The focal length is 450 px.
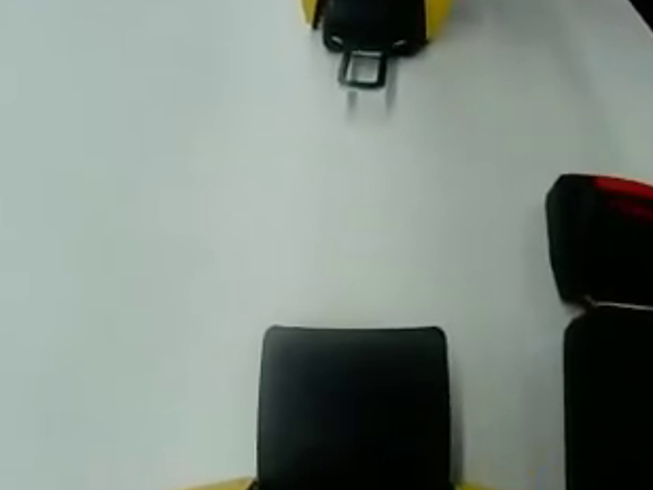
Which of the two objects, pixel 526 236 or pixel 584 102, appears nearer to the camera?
pixel 526 236

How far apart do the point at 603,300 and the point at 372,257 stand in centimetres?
8.5

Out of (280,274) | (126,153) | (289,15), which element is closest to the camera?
(280,274)

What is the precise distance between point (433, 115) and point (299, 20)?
0.107m

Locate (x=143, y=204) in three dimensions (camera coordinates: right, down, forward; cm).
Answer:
(-7.9, -1.8, 18.2)

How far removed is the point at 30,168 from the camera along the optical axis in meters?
0.201

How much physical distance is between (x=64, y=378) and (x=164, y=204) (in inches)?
3.24

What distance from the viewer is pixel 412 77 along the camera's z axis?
0.211 meters

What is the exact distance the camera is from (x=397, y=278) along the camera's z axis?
0.158m

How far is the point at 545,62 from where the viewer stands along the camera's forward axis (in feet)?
0.713

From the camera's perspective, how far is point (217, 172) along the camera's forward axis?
187 millimetres

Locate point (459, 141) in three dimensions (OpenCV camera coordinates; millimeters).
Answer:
(58, -46, 189)

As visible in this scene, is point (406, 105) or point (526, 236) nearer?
point (526, 236)

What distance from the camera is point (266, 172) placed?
18.5 centimetres

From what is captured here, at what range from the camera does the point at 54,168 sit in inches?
7.82

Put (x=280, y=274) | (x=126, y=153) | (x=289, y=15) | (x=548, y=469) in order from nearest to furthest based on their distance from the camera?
(x=548, y=469) < (x=280, y=274) < (x=126, y=153) < (x=289, y=15)

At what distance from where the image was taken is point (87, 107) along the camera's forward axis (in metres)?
0.219

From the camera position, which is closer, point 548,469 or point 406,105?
point 548,469

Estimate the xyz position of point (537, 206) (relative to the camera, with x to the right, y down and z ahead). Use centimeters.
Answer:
(8.7, -1.6, 17.1)

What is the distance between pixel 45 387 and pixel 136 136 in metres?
0.124

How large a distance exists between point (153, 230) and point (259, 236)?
46 millimetres

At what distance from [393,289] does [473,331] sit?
32 millimetres

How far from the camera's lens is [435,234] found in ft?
0.545
